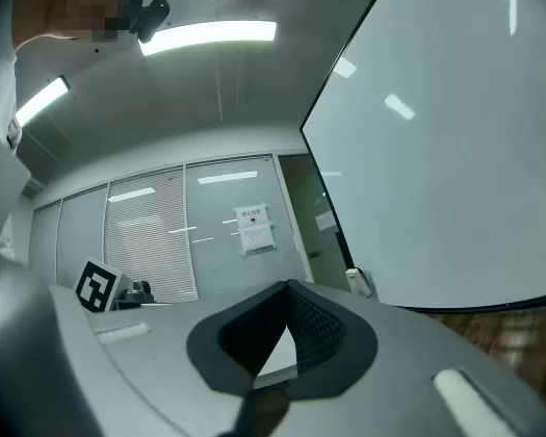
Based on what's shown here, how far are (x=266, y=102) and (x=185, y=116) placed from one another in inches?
50.57

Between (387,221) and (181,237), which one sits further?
(181,237)

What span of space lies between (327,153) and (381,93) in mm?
317

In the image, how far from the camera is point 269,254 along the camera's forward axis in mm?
1581

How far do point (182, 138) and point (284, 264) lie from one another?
2.053m

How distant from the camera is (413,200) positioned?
12.31 inches

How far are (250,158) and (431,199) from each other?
6.137 ft

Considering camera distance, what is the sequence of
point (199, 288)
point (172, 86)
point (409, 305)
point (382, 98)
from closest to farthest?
point (382, 98) < point (409, 305) < point (199, 288) < point (172, 86)

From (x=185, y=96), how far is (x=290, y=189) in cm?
213.3

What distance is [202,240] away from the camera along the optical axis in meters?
1.527

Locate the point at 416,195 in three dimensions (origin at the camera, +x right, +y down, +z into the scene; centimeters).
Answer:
(36.0, -5.5, 30.2)

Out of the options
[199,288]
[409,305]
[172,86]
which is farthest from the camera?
[172,86]

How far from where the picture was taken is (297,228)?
1.711m

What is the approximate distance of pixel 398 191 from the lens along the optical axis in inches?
13.76

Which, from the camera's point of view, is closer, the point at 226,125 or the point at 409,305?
the point at 409,305

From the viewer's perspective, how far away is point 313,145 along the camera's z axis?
0.678 meters

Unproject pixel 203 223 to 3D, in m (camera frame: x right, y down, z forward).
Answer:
(-0.719, 0.053, 1.576)

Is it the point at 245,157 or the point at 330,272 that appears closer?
the point at 330,272

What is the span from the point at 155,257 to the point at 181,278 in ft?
1.172

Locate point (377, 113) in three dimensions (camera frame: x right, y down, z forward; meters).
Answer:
(0.298, -0.304, 0.344)

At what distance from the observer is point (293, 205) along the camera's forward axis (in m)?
1.796

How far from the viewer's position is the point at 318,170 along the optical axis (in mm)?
683

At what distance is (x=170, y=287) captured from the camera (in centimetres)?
136.9
